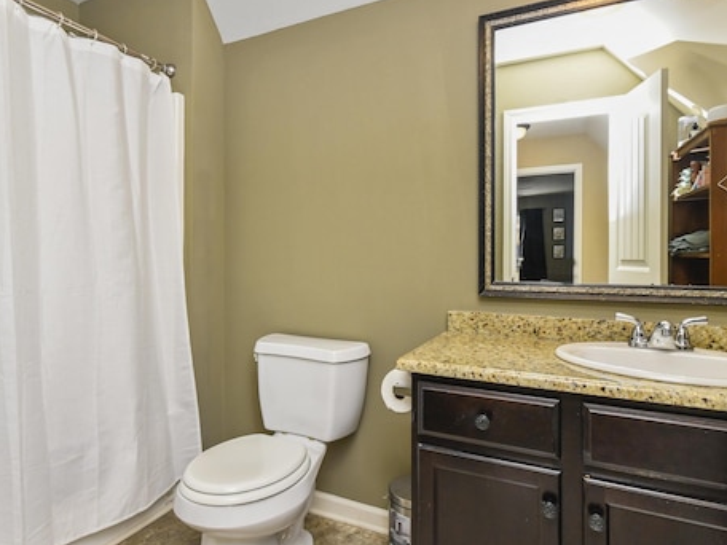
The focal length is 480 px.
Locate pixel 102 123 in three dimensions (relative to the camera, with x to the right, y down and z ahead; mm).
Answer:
(-960, -548, 1658)

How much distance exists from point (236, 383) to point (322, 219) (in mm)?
879

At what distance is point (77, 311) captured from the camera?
1577 millimetres

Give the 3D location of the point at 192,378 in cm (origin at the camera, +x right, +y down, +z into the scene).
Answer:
(-72, 44, 197)

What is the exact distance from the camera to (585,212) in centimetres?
161

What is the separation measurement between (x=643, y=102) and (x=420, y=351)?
3.38 ft

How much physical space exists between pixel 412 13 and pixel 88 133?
1281 millimetres

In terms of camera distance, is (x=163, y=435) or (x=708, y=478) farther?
(x=163, y=435)

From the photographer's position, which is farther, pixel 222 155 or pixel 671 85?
pixel 222 155

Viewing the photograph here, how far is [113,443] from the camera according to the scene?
1.70 m

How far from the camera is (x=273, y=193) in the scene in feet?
6.88

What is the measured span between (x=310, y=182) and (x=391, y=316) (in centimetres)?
66

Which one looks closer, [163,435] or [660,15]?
[660,15]

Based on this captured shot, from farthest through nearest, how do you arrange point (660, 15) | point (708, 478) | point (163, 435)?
point (163, 435) > point (660, 15) > point (708, 478)

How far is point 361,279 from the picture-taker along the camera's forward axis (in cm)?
196

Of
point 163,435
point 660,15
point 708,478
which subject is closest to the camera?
point 708,478

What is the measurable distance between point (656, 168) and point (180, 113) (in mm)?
1769

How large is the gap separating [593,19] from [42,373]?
6.94 feet

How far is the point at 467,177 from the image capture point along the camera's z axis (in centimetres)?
176

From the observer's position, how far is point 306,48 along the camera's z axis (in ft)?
6.55

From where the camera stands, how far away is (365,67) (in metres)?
1.90

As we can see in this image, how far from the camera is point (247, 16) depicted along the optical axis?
2042 millimetres

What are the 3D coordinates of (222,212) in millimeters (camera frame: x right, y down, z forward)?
(-670, -283, 2195)
